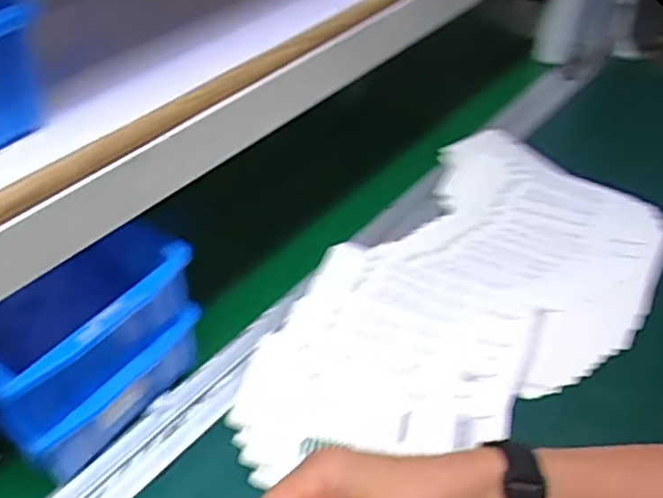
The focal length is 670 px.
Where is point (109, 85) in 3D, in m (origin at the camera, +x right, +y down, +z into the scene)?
(-0.194, -0.143, 0.589)

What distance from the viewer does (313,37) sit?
419 mm

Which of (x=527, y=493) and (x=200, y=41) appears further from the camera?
(x=200, y=41)

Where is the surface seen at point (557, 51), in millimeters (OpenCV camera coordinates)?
(279, -244, 826)

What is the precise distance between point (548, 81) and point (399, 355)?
463mm

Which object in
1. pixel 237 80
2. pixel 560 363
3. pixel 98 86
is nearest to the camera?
pixel 237 80

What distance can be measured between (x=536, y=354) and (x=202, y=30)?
354 millimetres

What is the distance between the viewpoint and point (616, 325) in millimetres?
542

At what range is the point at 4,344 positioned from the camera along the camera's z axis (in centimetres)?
49.1

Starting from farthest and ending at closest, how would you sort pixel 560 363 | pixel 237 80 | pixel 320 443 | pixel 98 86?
1. pixel 98 86
2. pixel 560 363
3. pixel 320 443
4. pixel 237 80

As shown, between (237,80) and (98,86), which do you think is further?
(98,86)

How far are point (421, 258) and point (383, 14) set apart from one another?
0.203 metres

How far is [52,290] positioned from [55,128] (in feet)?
0.695

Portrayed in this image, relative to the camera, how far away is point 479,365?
49.4 cm

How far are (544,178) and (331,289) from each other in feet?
0.809

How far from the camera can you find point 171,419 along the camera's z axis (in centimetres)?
48.5

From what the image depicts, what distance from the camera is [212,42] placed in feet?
1.714

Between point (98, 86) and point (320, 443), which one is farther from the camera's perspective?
point (98, 86)

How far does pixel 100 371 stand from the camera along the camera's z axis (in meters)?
0.425

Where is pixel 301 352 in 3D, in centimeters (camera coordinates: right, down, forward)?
(-2.2, 7.8, 50.6)

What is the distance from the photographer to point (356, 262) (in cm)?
56.2

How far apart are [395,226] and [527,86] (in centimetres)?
29.0

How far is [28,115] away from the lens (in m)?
0.339
